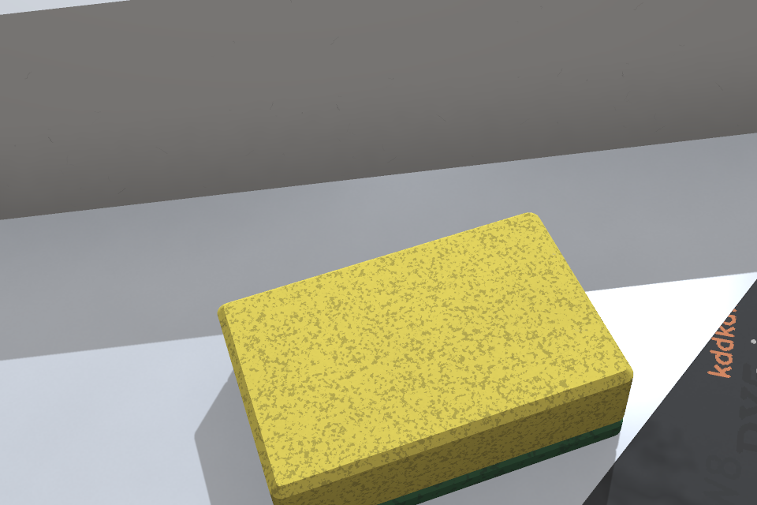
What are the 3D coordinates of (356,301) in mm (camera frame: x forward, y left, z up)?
(251, 6, -12)

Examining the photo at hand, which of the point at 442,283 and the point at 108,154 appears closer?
the point at 442,283

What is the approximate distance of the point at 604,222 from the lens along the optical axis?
29.9cm

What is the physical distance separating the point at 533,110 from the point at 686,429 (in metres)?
0.11

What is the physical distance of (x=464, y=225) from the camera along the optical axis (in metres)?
0.30

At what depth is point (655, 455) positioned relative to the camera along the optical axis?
9.80 inches

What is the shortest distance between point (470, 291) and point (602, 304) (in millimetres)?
49

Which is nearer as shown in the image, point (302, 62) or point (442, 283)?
point (442, 283)

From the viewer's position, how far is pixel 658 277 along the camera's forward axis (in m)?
0.28

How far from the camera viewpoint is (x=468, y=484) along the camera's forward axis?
0.801 ft

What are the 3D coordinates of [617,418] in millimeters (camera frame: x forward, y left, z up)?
(245, -59, -41)

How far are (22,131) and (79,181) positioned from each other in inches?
0.96

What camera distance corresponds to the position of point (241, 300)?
25.4cm

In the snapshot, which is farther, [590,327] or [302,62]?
[302,62]

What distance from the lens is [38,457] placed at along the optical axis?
0.26m

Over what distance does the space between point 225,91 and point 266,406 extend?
0.326ft

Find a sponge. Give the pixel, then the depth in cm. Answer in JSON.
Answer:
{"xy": [425, 369], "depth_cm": 23.6}

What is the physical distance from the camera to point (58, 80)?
277 mm
